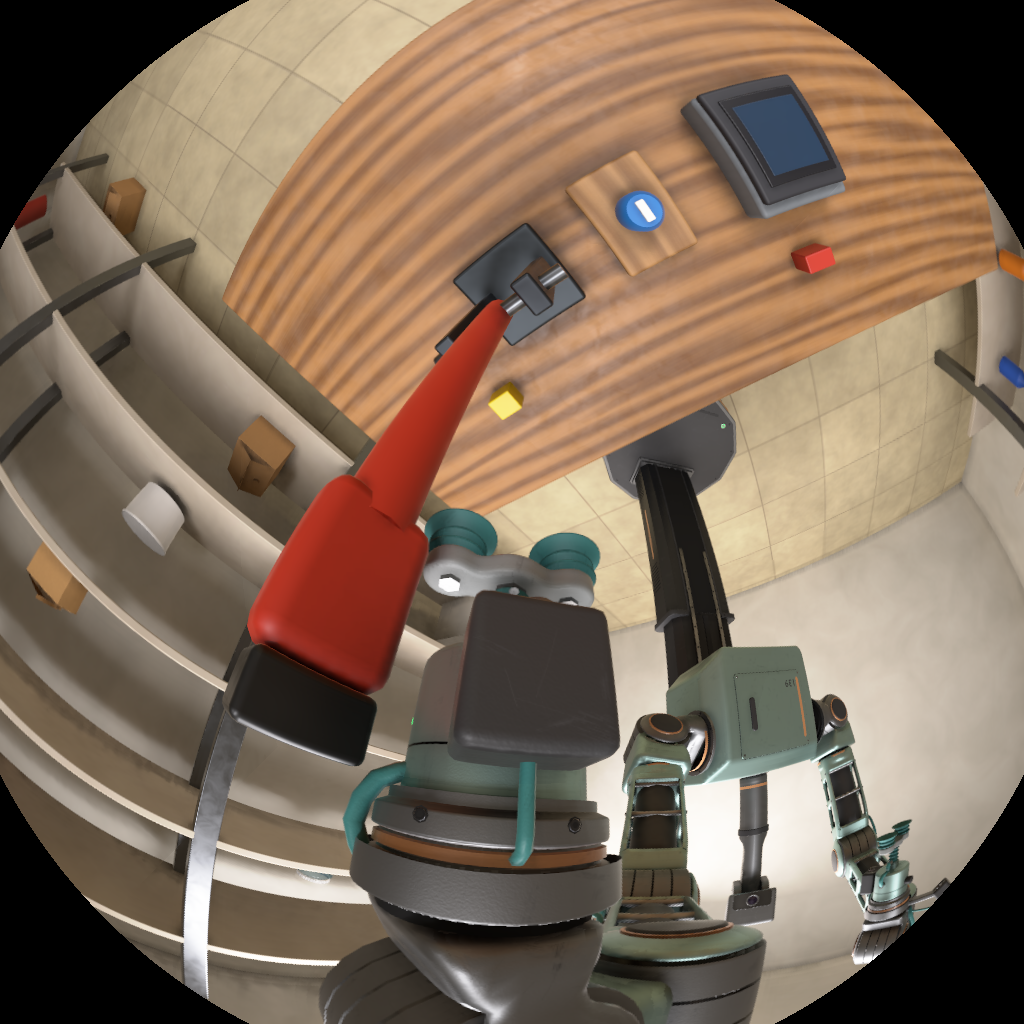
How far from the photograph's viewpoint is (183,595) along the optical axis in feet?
3.420

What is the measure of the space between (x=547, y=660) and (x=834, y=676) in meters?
2.712

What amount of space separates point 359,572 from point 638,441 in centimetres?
128.0

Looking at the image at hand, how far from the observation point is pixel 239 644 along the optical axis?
1.062m

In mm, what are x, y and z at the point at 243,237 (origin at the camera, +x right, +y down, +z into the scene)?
(-1222, -1249, 875)

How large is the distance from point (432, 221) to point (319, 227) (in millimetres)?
201

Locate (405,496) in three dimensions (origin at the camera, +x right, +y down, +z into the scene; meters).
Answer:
(-0.035, -0.005, 0.109)

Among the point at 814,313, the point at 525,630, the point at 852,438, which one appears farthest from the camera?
the point at 852,438

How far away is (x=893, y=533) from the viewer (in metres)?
1.482

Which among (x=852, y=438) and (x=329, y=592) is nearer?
(x=329, y=592)

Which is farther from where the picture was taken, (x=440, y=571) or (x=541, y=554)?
(x=541, y=554)

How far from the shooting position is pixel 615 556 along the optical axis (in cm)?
213.6

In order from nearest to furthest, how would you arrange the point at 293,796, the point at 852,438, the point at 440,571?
1. the point at 440,571
2. the point at 293,796
3. the point at 852,438

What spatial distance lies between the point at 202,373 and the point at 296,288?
3.886 feet

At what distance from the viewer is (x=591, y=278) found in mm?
416

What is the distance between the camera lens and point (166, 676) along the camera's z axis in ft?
2.726

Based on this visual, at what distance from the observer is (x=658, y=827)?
0.855 ft

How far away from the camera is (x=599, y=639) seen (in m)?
0.071

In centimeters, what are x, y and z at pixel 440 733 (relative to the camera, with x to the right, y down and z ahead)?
(-1.7, 5.4, 7.1)

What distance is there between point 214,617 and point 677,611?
1860 millimetres

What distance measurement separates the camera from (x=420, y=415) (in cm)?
13.3

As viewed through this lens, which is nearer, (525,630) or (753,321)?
(525,630)

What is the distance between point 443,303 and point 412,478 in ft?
1.578
